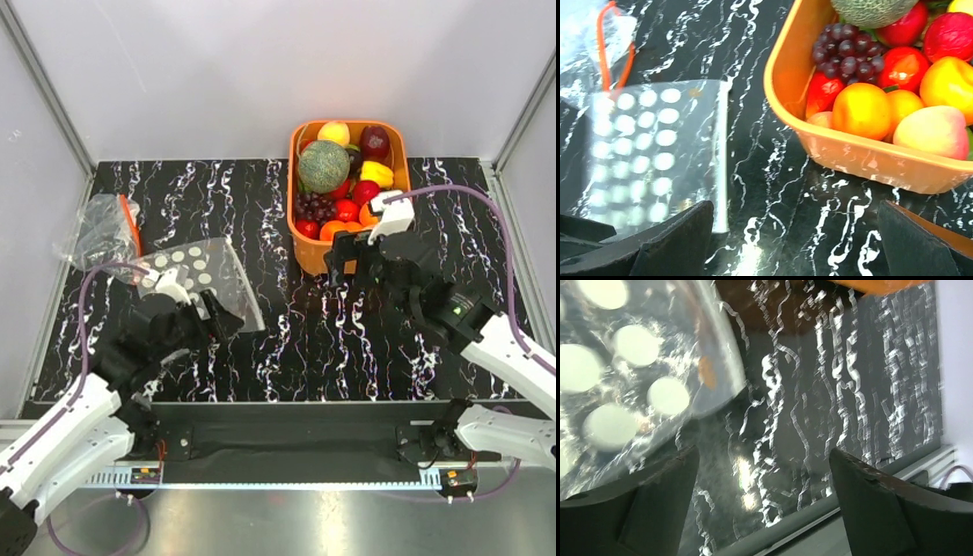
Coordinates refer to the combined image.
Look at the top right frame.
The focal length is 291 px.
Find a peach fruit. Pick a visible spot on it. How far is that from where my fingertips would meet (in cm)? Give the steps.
Where the fingertips would meet: at (794, 208), depth: about 14.9 cm
Peach fruit: at (930, 132), depth: about 28.2 cm
Ahead = object depth - fingertip depth = 28.2 - 14.9 = 13.3 cm
Right of the fingertips: about 13.2 cm
Down from the fingertips: about -5.7 cm
Total distance = sqrt(ahead^2 + right^2 + down^2) = sqrt(13.3^2 + 13.2^2 + (-5.7)^2) = 19.6 cm
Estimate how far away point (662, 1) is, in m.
0.641
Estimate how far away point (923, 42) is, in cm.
37.4
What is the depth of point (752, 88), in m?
0.517
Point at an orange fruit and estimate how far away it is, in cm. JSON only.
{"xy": [861, 110], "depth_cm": 31.3}
